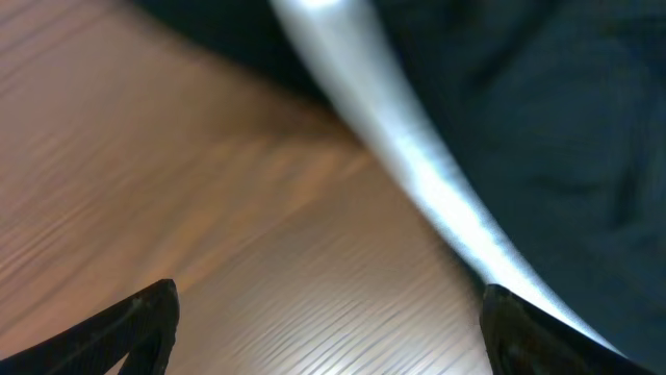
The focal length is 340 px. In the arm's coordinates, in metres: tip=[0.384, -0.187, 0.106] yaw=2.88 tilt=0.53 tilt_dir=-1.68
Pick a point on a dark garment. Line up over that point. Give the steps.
Dark garment: at (535, 73)
Where the gripper would land: (347, 259)
Offset right in the image ≈ 0.109 m
Offset up in the image ≈ 0.108 m
Image right, in the arm's axes = (cos(yaw), sin(yaw)) = (cos(2.88), sin(2.88)) = (-0.966, 0.259)
Image up, in the arm's axes = (-sin(yaw), cos(yaw)) = (-0.259, -0.966)
Move = offset right × image right + offset up × image up = 0.109 × (-0.966, 0.259) + 0.108 × (-0.259, -0.966) = (-0.133, -0.076) m
Target = tip + move = (0.384, -0.187) + (-0.133, -0.076) = (0.251, -0.263) m
Distance to move = √((-0.133)² + (-0.076)²) = 0.153 m
Lined up before moving (within 0.02 m)? 0.153 ≥ 0.02, so no
